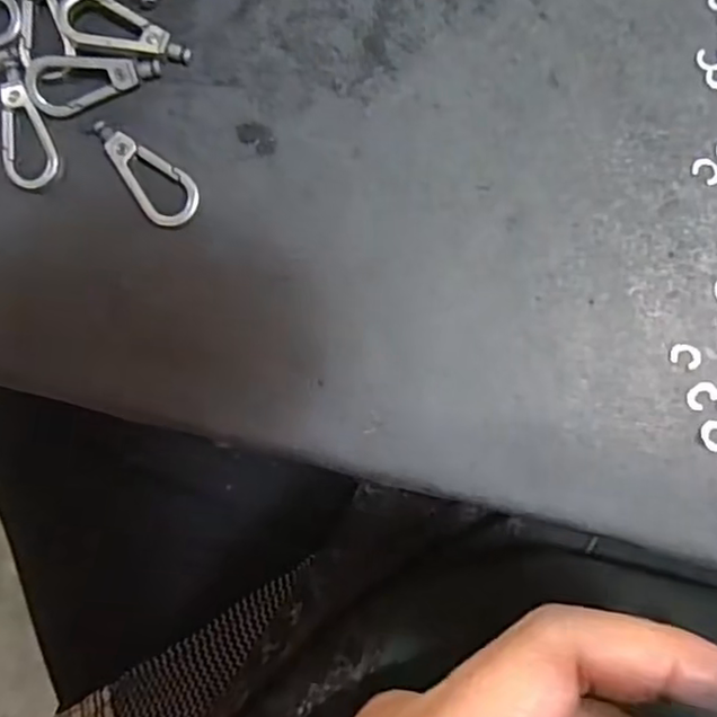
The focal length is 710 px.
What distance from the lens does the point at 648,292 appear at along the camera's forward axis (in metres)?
0.190

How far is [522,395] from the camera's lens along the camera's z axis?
0.643 ft

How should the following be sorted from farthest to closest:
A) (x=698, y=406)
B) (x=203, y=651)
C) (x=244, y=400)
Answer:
(x=203, y=651) > (x=244, y=400) > (x=698, y=406)

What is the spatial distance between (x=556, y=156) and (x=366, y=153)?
52mm

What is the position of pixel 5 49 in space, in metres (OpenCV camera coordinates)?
(-0.101, -0.089, 0.203)

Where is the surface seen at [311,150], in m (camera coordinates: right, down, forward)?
(-0.013, -0.059, 0.199)

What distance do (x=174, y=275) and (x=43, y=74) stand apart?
6.6 centimetres

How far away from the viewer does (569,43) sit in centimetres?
18.9

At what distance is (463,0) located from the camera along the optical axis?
19.3cm

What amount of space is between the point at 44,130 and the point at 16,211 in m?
0.025

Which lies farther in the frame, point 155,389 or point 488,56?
point 155,389

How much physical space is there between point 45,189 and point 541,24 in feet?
0.487

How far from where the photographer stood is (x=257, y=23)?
0.655 ft

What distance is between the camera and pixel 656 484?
192 millimetres

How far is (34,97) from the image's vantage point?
0.201 metres

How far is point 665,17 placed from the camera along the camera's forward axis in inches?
7.36

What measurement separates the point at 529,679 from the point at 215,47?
18.0 centimetres

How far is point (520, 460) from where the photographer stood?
19.7 centimetres

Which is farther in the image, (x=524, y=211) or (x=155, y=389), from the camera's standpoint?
(x=155, y=389)

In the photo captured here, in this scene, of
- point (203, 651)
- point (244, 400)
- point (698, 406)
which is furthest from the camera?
point (203, 651)

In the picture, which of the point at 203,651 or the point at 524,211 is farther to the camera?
the point at 203,651

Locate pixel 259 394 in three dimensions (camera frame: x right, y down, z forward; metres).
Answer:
(-0.028, 0.010, 0.207)

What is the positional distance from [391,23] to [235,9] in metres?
0.045
